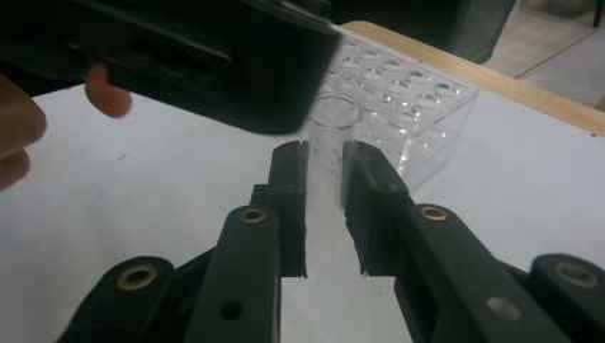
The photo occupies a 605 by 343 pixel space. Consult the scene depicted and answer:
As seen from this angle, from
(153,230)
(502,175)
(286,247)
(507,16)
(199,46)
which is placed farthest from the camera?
(507,16)

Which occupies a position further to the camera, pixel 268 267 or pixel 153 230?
pixel 153 230

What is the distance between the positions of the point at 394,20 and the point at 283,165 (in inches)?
57.02

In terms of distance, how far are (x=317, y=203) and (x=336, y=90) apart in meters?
0.144

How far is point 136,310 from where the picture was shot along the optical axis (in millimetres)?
50

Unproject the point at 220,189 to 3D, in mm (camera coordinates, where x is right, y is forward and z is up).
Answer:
(-64, 244, -14)

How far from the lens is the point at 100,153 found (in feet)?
0.887

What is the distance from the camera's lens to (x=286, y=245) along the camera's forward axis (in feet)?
0.266

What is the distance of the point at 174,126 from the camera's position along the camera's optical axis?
0.986ft

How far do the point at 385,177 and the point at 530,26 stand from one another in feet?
10.358

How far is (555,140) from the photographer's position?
294mm

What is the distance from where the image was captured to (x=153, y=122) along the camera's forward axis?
11.99 inches

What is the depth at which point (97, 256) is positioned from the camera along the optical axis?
0.200 metres

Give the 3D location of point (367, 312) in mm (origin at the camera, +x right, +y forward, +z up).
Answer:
(38, 179, -81)

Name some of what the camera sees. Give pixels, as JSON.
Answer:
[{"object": "clear tube", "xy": [336, 136]}]

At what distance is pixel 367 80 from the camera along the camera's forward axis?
0.229 m

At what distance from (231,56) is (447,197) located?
0.755 feet

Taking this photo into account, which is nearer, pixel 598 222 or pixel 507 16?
pixel 598 222
